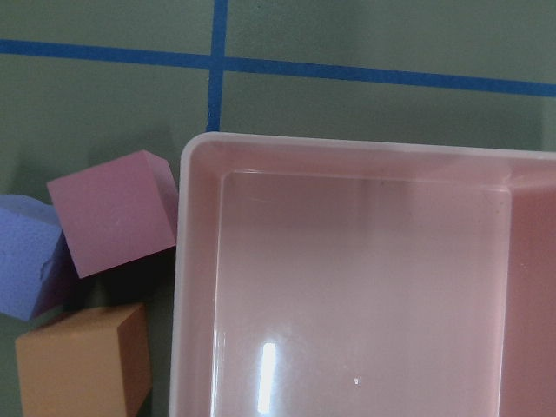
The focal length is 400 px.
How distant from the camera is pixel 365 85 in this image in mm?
301

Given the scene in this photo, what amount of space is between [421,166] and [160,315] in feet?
0.689

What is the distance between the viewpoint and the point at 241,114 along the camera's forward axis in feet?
0.972

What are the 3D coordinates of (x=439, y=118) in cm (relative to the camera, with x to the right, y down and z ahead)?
(12.3, -6.7, 30.5)

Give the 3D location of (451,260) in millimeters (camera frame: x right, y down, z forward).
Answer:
(132, 41, 305)

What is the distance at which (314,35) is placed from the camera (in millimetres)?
298

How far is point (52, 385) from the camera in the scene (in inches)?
9.29

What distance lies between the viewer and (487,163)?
0.222 metres

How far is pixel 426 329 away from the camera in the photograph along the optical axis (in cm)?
30.5

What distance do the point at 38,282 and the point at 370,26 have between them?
284 mm

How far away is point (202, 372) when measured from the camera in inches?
10.39

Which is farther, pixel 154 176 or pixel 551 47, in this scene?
pixel 551 47

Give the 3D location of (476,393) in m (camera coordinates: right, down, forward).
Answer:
(0.153, 0.145, 0.309)

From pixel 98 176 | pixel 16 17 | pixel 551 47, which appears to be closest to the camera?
pixel 98 176

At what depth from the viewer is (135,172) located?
236mm

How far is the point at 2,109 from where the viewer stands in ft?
0.937

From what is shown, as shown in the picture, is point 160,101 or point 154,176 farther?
point 160,101

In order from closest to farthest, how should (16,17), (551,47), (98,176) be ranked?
1. (98,176)
2. (16,17)
3. (551,47)

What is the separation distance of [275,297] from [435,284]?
0.122 metres

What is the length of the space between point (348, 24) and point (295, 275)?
0.192 metres

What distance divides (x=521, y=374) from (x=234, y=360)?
8.28 inches

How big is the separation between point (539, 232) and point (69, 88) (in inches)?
13.80

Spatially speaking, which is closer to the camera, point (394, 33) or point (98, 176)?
point (98, 176)
